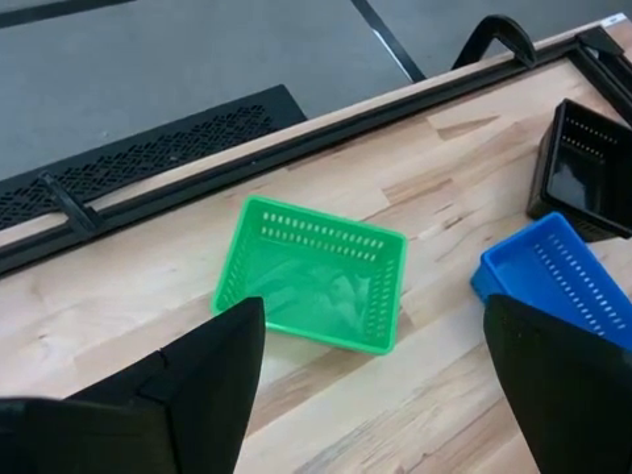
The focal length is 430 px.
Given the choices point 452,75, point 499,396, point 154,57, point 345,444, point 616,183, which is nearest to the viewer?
point 345,444

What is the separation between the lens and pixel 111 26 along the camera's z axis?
1.646 m

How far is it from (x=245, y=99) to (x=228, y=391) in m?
0.810

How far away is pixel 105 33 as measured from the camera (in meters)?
1.631

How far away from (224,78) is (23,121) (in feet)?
2.230

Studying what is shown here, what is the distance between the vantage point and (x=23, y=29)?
5.172 feet

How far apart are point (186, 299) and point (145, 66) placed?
4.796 feet

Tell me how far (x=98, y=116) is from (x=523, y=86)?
4.490 feet

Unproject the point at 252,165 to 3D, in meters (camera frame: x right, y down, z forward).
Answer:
(-0.068, -0.077, 0.464)

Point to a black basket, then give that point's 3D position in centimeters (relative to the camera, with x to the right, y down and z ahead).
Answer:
[589,171], at (36.4, -8.7, 54.8)

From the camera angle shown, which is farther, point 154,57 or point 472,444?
point 154,57

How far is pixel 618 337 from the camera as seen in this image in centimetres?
41.9

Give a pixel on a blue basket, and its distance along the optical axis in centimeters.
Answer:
(564, 285), 45.9 centimeters

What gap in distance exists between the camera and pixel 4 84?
4.829 ft

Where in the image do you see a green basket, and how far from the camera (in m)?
[311, 275], 0.434 m

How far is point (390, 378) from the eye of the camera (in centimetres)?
40.5

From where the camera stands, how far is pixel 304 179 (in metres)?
0.482

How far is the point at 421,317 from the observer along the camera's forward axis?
17.14 inches

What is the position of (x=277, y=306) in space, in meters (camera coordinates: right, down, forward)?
(-0.037, 0.067, 0.414)

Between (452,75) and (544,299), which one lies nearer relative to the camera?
(544,299)
